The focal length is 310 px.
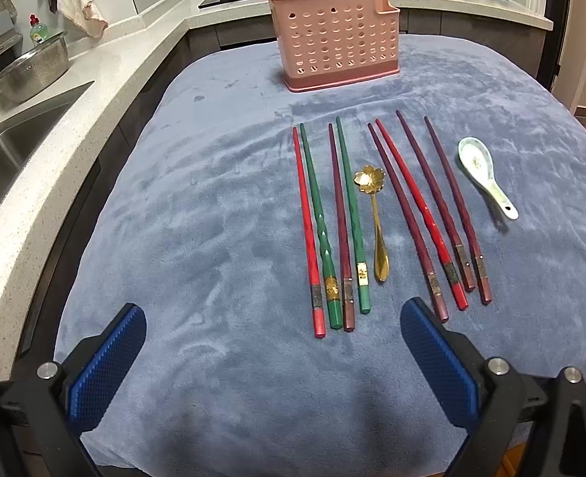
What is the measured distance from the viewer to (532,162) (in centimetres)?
28.0

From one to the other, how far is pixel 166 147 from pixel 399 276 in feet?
1.06

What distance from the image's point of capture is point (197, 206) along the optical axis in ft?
0.96

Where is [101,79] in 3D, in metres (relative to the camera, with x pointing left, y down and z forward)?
(0.383, -0.313, 0.478)

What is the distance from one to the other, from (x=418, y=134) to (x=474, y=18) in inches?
33.31

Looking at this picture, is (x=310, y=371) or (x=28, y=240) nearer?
(x=310, y=371)

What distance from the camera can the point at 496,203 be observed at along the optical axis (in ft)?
0.84

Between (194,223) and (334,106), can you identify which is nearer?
(194,223)

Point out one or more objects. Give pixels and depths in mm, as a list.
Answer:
- white ceramic spoon (486, 176): 271 mm
- gold flower spoon (374, 219): 268 mm
- blue-grey cloth (195, 211): 289 mm
- pink perforated utensil holder (336, 34): 357 mm
- metal bowl (33, 67): 496 mm

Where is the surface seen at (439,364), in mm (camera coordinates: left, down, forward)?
(-46, 40, 84)

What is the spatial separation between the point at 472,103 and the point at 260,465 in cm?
46.9

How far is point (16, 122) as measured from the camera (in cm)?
49.2

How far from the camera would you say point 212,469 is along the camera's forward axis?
158 mm

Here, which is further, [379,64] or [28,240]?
[379,64]

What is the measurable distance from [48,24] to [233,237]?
106.3 cm

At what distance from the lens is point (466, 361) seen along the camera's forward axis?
73 mm

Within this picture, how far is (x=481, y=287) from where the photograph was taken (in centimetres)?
21.2

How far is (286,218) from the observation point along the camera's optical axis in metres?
0.28
